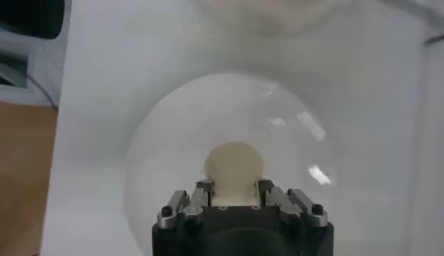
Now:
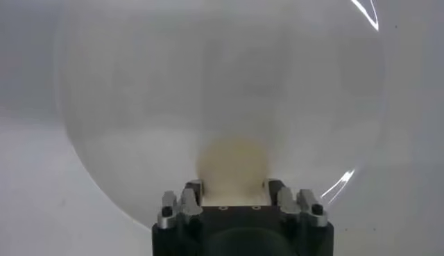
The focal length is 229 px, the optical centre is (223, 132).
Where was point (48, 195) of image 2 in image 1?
[100, 246]
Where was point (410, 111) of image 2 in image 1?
[354, 202]
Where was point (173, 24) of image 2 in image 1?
[196, 141]
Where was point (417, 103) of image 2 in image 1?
[359, 197]
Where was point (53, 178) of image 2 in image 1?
[104, 234]
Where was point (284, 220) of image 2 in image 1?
on the gripper
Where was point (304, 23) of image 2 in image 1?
[280, 142]
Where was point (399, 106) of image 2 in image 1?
[346, 199]
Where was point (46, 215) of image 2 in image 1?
out of view
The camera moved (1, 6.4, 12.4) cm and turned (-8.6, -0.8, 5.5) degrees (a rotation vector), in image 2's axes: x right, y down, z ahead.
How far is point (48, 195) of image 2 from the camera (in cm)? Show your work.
Match in image 1: (100, 246)
Lens distortion: small
Without the rotation = (100, 246) rotated by (8.6, 0.8, -5.5) degrees = (121, 215)
Shift in x = 121 − 48 = 73 px
Pixels from centre = 121 − 223 = -102 px
Depth = (focal length × move right − pixels from centre × move ahead) / shift = (229 × 1 − (-102) × 12.4) / 73 = (229 − (-1264.8)) / 73 = 1493.8 / 73 = 20.5 cm
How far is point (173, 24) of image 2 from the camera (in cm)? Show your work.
Match in image 1: (196, 141)
Lens distortion: small
Without the rotation = (196, 141) rotated by (8.6, 0.8, -5.5) degrees = (198, 109)
Shift in y = 109 − 24 = 85 px
Pixels from centre = 109 − 132 = -23 px
Depth = (focal length × move down − pixels from centre × move ahead) / shift = (229 × 6.4 − (-23) × 12.4) / 85 = (1465.6 − (-285.2)) / 85 = 1750.8 / 85 = 20.6 cm
